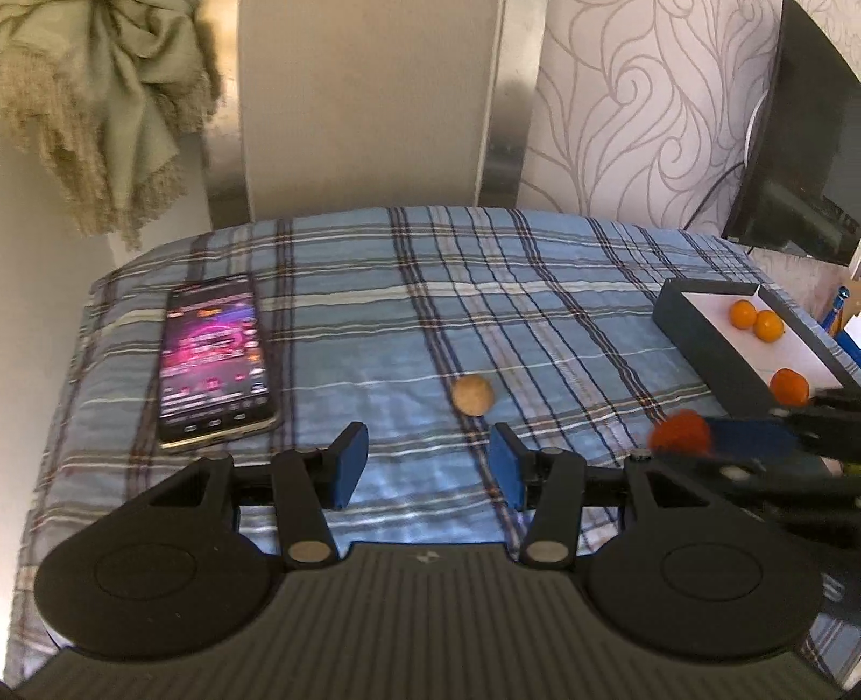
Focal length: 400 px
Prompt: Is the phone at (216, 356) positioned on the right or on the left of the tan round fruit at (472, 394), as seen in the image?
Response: left

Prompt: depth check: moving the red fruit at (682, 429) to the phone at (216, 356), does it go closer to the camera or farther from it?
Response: farther

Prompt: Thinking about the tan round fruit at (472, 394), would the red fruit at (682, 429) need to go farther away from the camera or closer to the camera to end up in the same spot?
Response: farther

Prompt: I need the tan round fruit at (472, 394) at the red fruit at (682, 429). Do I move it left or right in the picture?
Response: right

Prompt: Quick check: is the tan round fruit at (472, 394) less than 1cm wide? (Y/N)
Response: N

